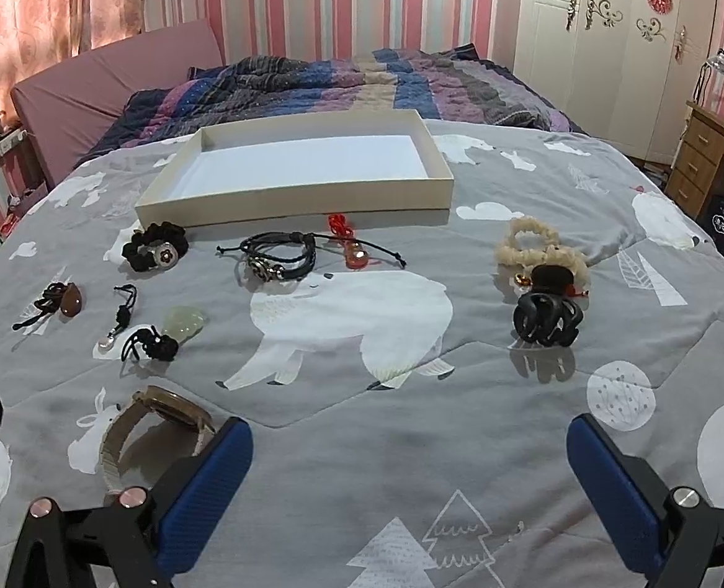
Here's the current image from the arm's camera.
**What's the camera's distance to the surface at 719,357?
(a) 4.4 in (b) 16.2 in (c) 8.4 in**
(c) 8.4 in

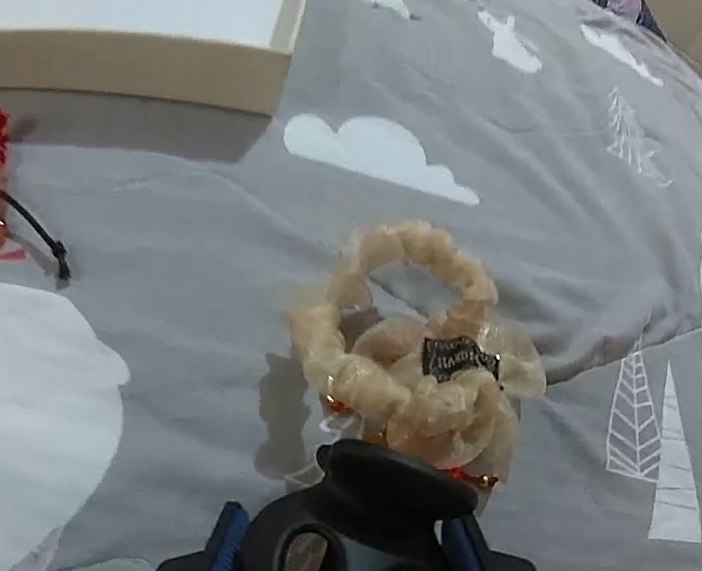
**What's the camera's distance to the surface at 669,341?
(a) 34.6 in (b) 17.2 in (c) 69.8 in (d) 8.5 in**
(d) 8.5 in

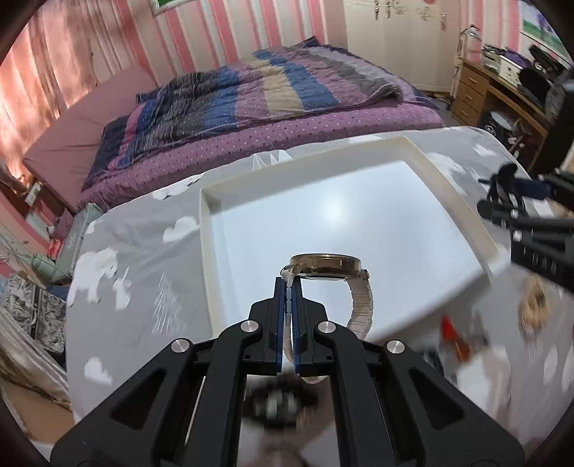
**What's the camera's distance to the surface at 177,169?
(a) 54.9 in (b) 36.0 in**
(b) 36.0 in

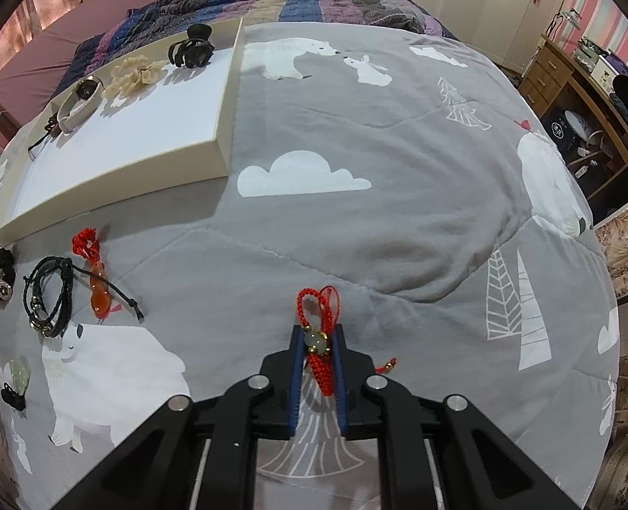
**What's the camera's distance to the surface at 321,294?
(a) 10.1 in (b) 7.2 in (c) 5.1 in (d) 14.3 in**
(c) 5.1 in

